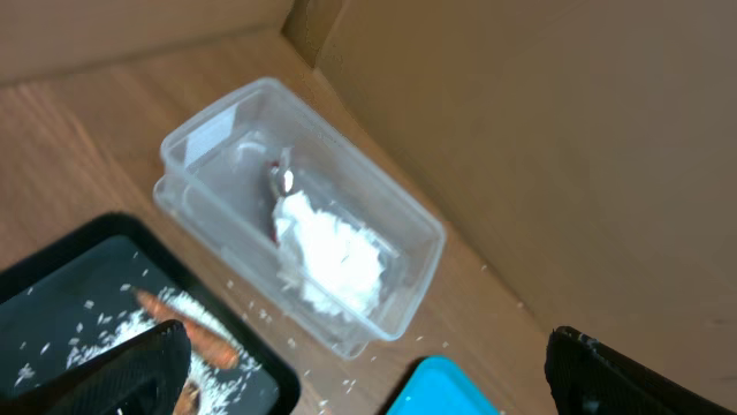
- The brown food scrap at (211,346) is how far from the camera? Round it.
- Approx. 15 inches
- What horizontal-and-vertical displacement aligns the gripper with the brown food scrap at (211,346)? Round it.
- Left 6 inches, then down 8 inches
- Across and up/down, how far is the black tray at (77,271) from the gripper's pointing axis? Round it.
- Left 11 inches, then down 6 inches
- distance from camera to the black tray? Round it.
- Approx. 14 inches
